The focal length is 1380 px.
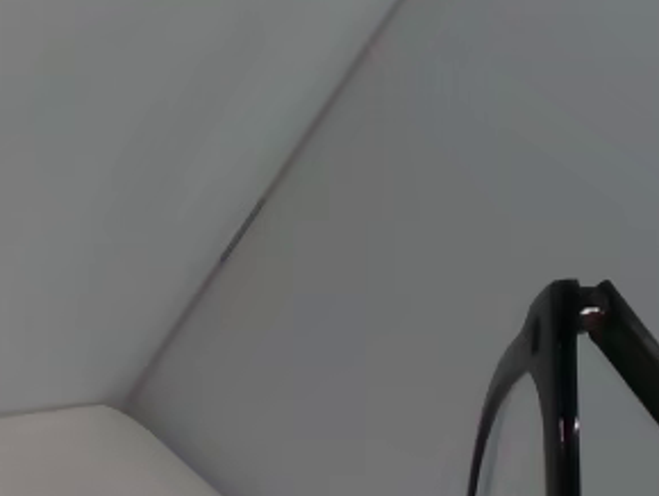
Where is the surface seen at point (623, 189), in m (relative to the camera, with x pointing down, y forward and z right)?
(-0.029, 0.700, 0.144)

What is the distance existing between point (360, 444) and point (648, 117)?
0.731 ft

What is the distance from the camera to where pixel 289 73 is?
68.8cm

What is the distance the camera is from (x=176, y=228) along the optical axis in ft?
2.272

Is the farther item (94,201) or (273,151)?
(273,151)

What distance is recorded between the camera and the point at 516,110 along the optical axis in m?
0.715

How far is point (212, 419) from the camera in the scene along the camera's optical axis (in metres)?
0.763

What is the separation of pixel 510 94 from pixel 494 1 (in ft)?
0.160

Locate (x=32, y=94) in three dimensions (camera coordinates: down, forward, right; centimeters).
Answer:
(-5.6, 50.0, -10.9)

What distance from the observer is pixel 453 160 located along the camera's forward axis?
72.4cm

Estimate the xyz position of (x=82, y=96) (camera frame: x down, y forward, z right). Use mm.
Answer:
(-59, 532, -96)

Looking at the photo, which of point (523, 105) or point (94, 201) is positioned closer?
point (94, 201)

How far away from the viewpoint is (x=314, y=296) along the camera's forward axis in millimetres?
746

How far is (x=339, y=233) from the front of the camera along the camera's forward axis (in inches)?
29.19

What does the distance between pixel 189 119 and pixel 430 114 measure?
15.4cm

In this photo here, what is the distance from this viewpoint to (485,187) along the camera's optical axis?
28.32 inches

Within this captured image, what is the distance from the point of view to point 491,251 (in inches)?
28.29

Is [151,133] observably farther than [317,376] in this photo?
No

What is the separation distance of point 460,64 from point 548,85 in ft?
0.151

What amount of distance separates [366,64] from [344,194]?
7.0 centimetres

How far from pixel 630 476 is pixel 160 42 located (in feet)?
1.059
